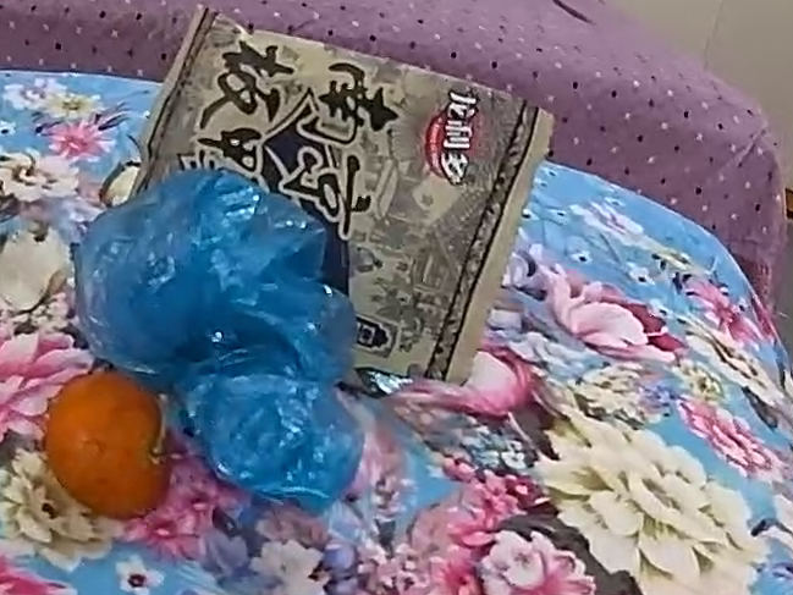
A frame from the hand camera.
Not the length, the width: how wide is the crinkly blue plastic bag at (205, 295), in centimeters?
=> Maybe 5.2 cm.
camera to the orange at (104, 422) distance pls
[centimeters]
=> 16.7 cm, roughly.
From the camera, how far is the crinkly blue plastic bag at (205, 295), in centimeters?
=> Approximately 16.5 cm.
